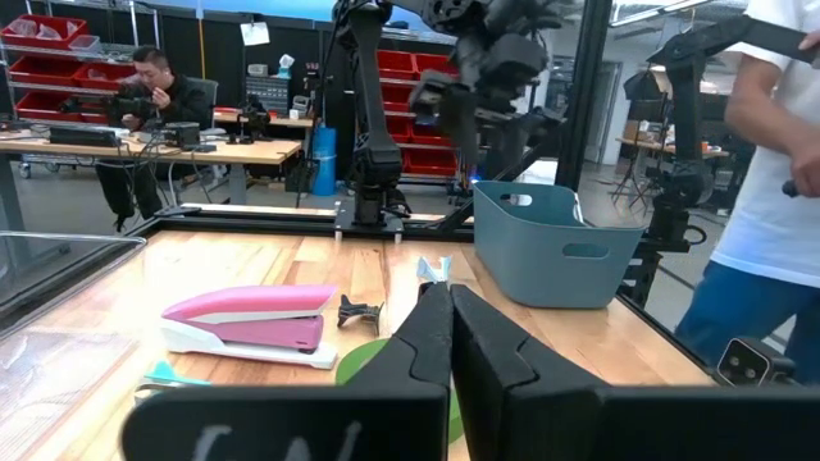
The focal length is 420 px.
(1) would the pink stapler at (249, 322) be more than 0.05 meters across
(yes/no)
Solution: yes
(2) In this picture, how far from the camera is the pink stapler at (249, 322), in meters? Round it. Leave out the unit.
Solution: 0.39
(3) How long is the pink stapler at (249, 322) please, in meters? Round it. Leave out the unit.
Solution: 0.15
